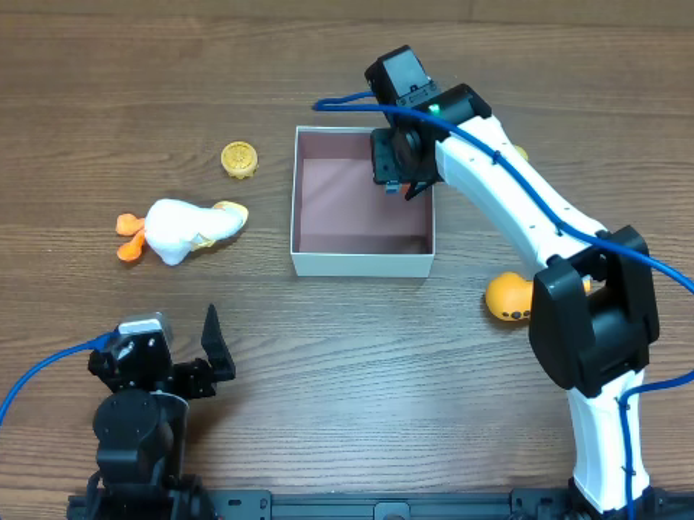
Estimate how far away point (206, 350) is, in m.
0.714
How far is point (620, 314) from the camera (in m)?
0.546
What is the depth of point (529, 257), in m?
0.554
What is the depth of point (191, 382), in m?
0.710
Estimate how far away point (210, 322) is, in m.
0.737
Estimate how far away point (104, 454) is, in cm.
56.3
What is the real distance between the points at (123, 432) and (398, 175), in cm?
42.4
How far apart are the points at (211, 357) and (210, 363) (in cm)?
0.8
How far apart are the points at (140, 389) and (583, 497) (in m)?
0.467
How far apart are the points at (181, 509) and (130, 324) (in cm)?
24.3
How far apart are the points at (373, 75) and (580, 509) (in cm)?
52.0
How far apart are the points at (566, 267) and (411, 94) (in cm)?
27.7
